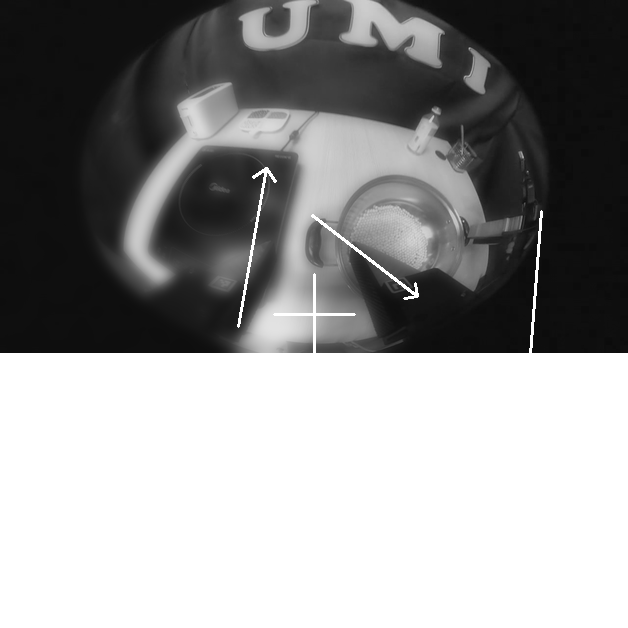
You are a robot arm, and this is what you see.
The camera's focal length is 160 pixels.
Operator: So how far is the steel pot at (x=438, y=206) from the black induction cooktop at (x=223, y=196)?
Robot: Just about 41.2 cm.
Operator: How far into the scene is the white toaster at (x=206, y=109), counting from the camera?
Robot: I'd estimate 34.0 cm.
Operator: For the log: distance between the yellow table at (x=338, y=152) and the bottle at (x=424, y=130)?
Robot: It comes to 27.0 cm.
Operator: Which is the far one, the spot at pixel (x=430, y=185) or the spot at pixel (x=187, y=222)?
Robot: The spot at pixel (x=430, y=185), it's more distant.
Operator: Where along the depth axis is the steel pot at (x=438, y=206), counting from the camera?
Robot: Maybe 24.1 cm.
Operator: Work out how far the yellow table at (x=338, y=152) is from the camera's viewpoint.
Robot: Maybe 39.9 cm.
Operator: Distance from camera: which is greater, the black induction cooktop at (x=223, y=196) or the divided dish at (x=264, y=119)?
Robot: The farther one is the divided dish.
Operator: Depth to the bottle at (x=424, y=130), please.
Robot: Estimated at 34.6 cm.
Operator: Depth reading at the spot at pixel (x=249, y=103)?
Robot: The depth is 52.7 cm.
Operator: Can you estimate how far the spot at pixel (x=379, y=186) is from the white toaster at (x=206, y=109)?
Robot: It's about 51.2 cm.
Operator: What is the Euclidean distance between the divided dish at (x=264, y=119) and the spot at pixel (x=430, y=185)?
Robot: Around 51.6 cm, point to point.
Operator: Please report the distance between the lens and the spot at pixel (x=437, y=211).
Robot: Depth: 24.3 cm.
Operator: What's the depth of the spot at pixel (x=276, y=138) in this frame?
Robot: I'd estimate 42.3 cm.
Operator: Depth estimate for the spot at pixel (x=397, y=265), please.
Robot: Close to 9.1 cm.
